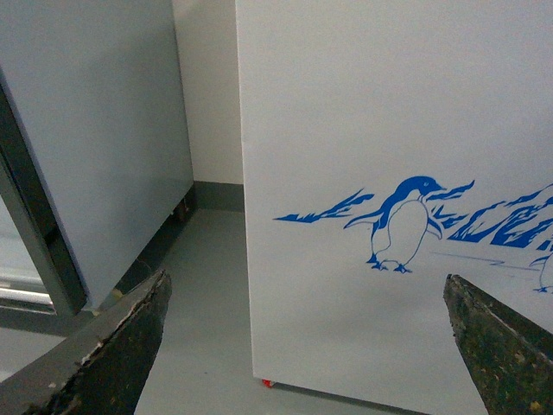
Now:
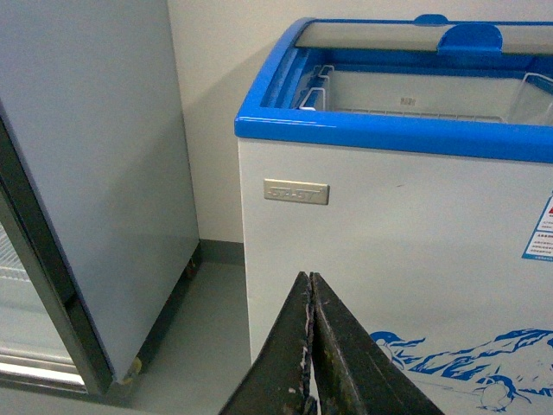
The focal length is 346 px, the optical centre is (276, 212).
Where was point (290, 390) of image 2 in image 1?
on the gripper
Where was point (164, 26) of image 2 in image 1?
[167, 22]
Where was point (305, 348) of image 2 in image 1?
on the gripper
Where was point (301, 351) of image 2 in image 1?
on the gripper
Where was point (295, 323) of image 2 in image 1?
on the gripper
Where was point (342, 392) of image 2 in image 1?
on the gripper
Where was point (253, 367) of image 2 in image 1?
on the gripper
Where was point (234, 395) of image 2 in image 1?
on the gripper
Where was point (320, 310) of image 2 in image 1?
on the gripper
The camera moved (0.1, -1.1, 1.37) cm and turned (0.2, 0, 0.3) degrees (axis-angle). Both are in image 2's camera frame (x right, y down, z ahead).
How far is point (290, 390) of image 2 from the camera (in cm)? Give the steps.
Match in image 1: it moves with the camera, so can't triangulate
Depth ≈ 6.0 cm
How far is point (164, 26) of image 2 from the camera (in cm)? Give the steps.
Match in image 1: (167, 22)
Lens distortion: small
Corrected for the turn = (167, 22) rotated by (-0.2, 0, -0.3) degrees = (166, 24)
Parallax in x = 166 - 164 = 2 px, too small to triangulate
Depth ≈ 81.1 cm
